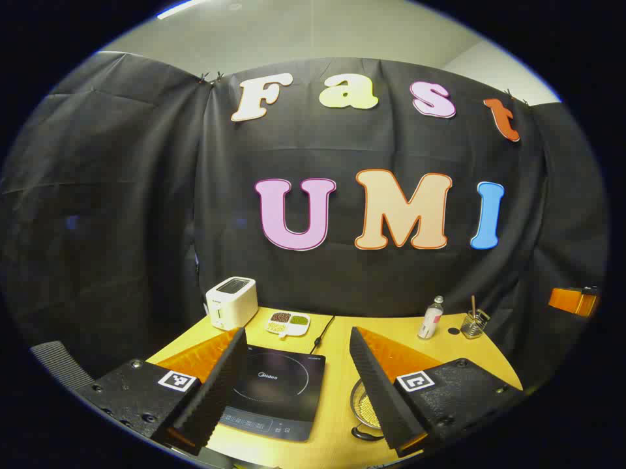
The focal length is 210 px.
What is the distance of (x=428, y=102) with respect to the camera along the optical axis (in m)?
0.577

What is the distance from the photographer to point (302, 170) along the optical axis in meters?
0.713

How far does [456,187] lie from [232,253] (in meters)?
0.925

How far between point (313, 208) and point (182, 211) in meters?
0.597

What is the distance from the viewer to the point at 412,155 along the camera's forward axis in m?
0.620

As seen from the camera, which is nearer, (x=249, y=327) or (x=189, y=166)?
(x=249, y=327)

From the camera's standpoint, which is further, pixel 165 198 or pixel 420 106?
pixel 165 198

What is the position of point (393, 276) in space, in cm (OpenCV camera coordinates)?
(29.2, 17.0, 70.0)

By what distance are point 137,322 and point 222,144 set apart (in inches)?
36.81

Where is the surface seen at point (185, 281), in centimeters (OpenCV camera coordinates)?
(-61.4, 25.8, 84.9)

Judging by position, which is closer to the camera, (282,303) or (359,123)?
(359,123)

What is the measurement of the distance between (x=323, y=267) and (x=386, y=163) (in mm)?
474

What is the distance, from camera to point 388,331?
65.2 cm

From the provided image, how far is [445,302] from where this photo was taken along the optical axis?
0.678 meters

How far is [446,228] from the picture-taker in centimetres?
63.8

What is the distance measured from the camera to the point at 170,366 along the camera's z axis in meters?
0.069

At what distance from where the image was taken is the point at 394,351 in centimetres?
10.4

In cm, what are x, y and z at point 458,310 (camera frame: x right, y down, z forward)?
(62.2, 35.4, 66.5)

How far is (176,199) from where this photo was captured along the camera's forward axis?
30.10 inches

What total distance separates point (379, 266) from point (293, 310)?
0.402 metres

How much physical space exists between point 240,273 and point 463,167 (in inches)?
40.03
